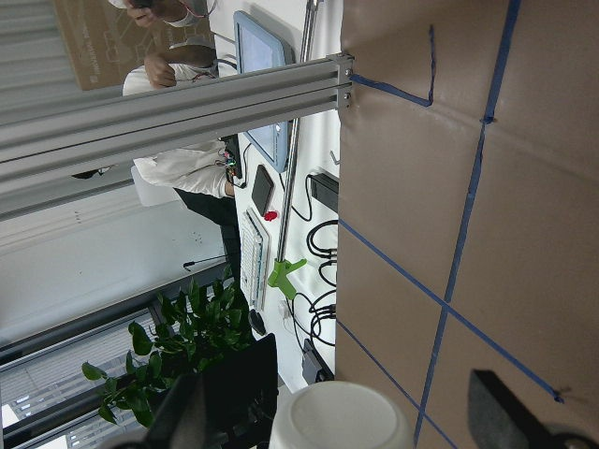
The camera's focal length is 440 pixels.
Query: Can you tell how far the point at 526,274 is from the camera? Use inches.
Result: It's about 17.3 in away.
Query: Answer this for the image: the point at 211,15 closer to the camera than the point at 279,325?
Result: yes
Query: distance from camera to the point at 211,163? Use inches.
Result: That's 66.4 in.
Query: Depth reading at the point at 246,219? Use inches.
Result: The point at 246,219 sits about 50.9 in away.
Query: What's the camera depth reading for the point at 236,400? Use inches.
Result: It's 43.1 in away.
